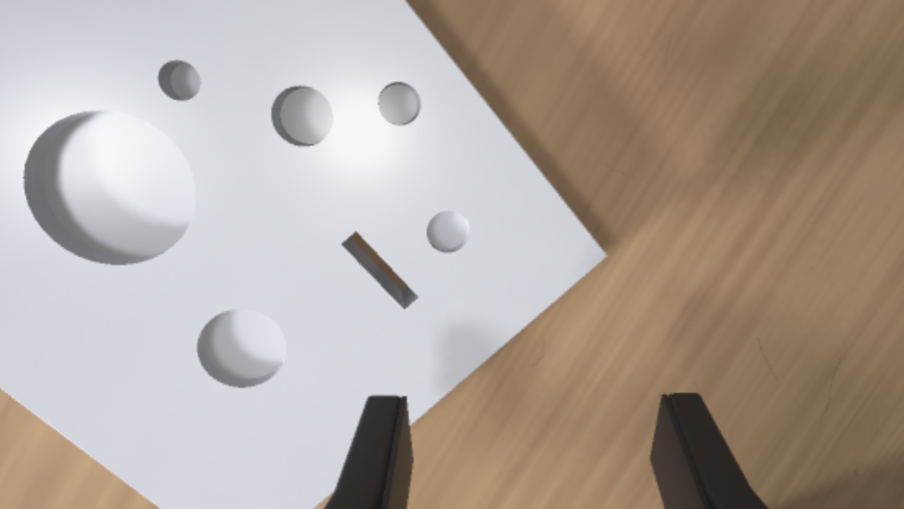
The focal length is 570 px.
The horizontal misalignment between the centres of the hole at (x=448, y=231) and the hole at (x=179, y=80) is 8.2 centimetres.
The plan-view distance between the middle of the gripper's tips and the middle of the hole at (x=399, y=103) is 8.3 centimetres.
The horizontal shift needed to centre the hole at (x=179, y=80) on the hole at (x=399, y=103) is 5.7 centimetres.
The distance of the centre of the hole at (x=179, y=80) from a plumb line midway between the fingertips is 12.0 centimetres.
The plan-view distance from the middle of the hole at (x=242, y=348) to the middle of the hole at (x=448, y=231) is 7.0 centimetres.
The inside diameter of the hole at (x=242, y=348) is 2.5 centimetres.
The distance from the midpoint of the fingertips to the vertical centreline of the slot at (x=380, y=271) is 4.6 centimetres.
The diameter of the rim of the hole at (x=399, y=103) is 1.2 centimetres.
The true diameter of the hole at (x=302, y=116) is 1.7 centimetres.
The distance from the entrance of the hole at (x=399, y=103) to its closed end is 1.7 centimetres.
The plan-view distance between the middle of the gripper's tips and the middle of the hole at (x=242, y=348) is 7.7 centimetres.
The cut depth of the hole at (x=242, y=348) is 0.6 centimetres.
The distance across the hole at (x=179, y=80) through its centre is 1.0 centimetres.
